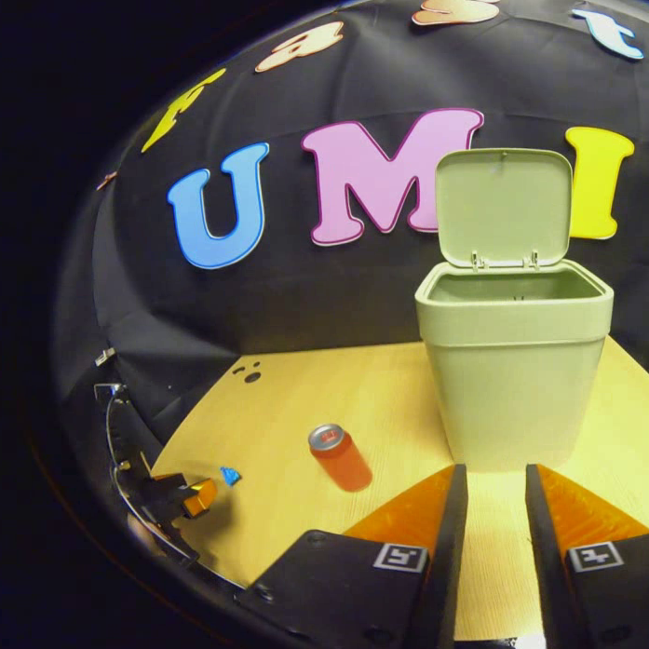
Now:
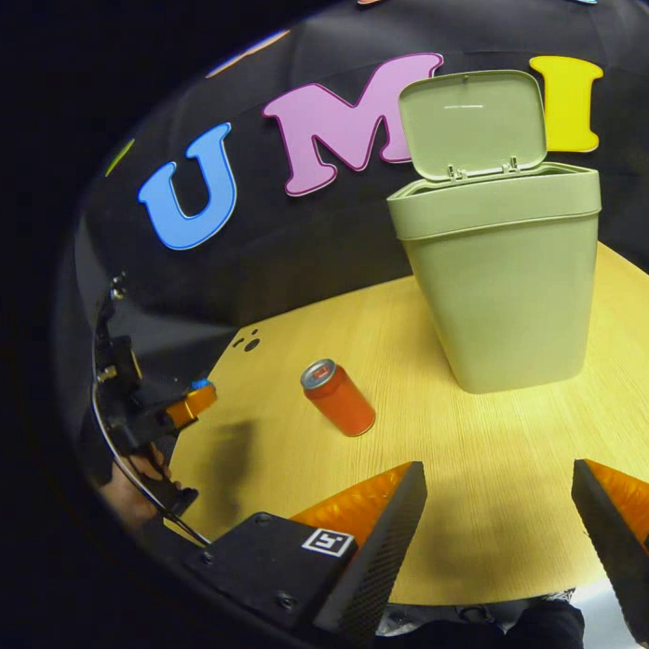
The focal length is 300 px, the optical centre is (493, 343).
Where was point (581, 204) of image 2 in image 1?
[592, 329]
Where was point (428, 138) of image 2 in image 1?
[458, 218]
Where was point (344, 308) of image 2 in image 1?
[350, 362]
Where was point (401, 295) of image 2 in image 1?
[408, 362]
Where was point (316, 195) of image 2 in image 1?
[340, 247]
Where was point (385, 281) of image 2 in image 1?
[393, 343]
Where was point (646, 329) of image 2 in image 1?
[634, 423]
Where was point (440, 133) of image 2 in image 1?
[471, 214]
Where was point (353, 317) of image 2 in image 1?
[357, 373]
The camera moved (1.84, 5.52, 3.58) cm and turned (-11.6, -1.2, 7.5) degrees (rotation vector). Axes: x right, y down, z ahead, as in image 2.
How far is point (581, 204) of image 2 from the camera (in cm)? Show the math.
In image 1: (592, 329)
Lens distortion: too large to triangulate
Depth by eye ≈ 23.4 cm
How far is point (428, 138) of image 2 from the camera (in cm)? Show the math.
In image 1: (458, 218)
Lens distortion: too large to triangulate
Depth by eye ≈ 31.3 cm
